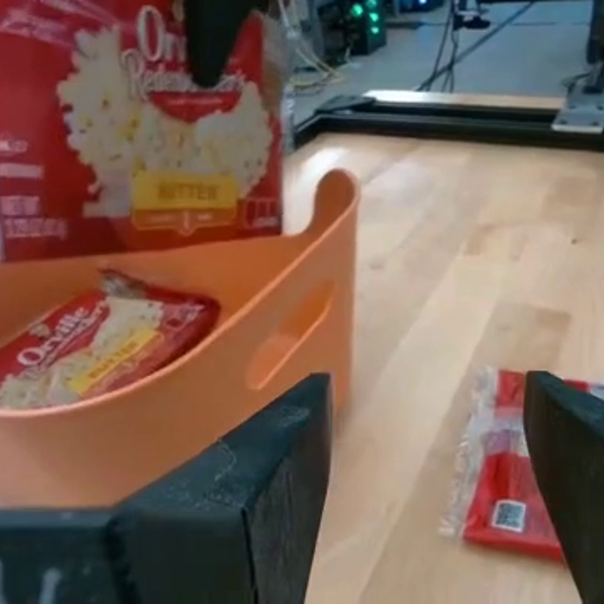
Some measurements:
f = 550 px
> Figure out the three-component gripper-frame offset to the basket @ 93,420. (Unit: mm) Roughly is fine. Answer in a sentence.
It's 91 millimeters left, 26 millimeters down and 35 millimeters forward.
